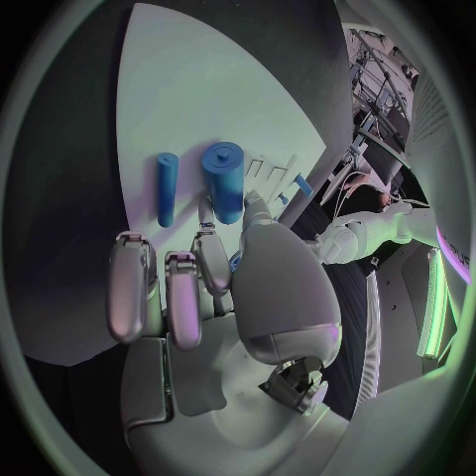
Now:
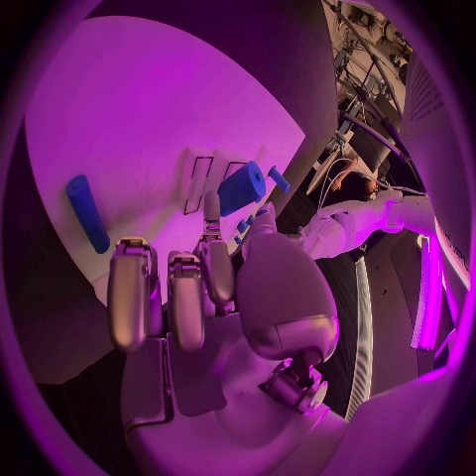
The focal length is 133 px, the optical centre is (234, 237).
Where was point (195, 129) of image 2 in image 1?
[254, 134]
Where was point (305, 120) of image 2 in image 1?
[326, 134]
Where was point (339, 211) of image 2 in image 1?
[353, 221]
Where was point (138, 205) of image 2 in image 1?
[201, 187]
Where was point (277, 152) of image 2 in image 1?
[302, 160]
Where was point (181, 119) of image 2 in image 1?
[247, 124]
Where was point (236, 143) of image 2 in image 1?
[277, 149]
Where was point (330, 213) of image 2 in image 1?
[345, 222]
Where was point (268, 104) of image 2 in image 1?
[301, 121]
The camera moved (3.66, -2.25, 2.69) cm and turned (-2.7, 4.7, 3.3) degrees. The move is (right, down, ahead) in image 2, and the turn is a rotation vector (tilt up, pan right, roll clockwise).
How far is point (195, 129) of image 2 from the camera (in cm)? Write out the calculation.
In image 1: (254, 134)
Lens distortion: too large to triangulate
Estimated depth ~ 9.1 cm
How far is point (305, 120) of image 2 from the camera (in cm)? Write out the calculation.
In image 1: (326, 134)
Lens distortion: too large to triangulate
Estimated depth ~ 20.9 cm
